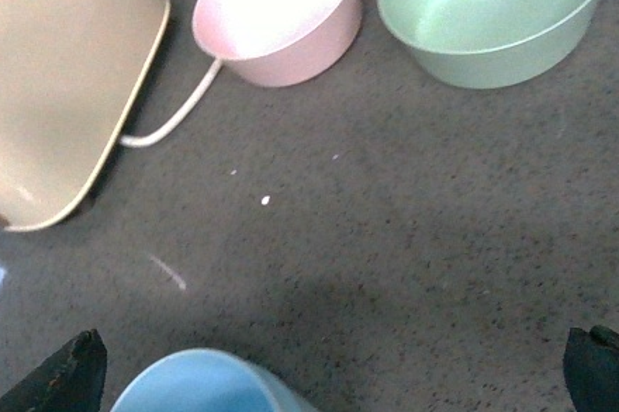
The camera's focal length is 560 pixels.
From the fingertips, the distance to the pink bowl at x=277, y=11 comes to 34 cm.
